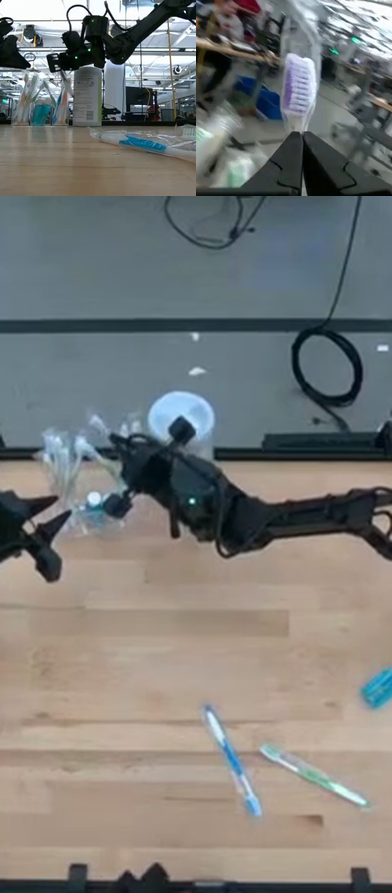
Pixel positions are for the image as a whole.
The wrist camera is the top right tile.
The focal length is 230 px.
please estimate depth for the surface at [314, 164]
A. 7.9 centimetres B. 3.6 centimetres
A
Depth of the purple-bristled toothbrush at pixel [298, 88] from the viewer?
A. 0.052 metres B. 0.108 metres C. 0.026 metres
B
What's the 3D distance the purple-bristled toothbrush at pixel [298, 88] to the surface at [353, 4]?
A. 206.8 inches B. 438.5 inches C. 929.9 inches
A
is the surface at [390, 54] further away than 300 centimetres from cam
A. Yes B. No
A
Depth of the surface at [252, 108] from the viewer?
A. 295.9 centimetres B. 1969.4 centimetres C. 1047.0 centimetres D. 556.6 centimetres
A
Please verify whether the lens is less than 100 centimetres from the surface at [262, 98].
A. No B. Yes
A
